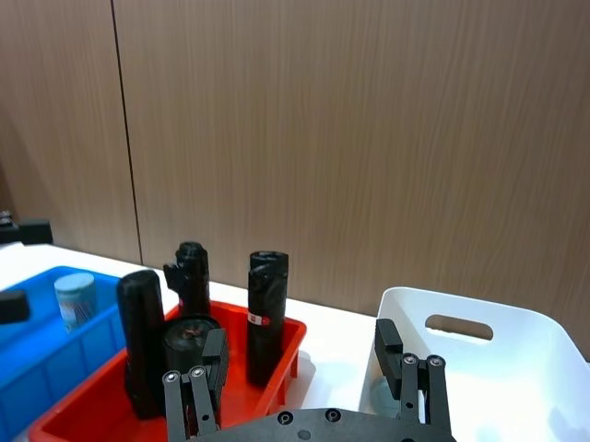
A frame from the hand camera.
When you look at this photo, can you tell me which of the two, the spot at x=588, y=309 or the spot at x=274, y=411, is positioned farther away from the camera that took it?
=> The spot at x=588, y=309
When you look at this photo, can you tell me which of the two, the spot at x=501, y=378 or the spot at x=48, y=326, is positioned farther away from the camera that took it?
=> The spot at x=48, y=326
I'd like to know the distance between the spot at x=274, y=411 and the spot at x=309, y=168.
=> About 33.7 centimeters
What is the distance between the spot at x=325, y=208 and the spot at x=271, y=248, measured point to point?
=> About 12.4 centimeters
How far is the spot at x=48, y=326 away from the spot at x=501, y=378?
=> About 63.0 centimeters
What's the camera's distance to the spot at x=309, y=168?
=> About 56.3 centimeters
